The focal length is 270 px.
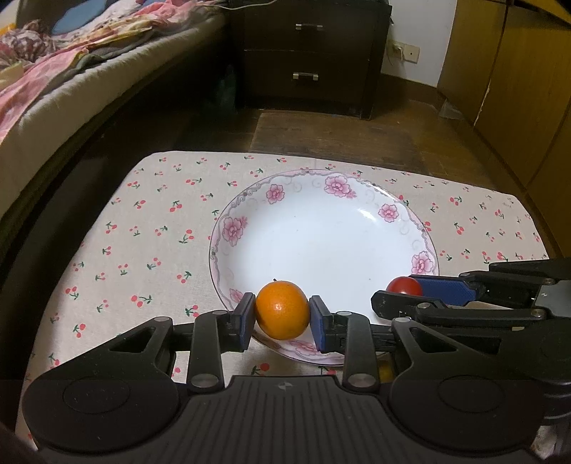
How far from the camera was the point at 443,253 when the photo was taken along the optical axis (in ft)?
0.795

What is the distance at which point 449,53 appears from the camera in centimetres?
88.2

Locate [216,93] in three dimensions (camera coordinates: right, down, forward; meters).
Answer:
(-0.225, -0.487, 0.767)

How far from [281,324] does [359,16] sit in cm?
97.7

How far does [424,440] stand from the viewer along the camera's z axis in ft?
0.121

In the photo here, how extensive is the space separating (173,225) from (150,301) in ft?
0.277

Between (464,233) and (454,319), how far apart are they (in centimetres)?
21.1

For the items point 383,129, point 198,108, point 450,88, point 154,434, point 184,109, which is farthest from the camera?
point 450,88

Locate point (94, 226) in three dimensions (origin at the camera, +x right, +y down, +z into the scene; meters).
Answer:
(-0.214, -0.016, 0.245)

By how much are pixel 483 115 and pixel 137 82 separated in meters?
1.155

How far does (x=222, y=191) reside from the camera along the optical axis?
0.940ft

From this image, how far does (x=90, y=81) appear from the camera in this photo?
0.224m

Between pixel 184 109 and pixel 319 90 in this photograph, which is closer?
pixel 184 109

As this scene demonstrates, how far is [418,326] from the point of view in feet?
0.282

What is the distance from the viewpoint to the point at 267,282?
0.694 ft

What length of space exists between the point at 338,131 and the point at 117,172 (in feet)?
1.148

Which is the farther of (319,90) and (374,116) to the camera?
(374,116)

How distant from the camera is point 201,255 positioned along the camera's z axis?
0.232m

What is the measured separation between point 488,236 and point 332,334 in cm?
27.7

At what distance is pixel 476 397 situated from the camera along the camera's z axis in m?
0.044

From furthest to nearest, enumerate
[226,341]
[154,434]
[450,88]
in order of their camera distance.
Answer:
[450,88], [226,341], [154,434]

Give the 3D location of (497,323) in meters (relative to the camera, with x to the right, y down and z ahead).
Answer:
(0.091, 0.036, 0.082)
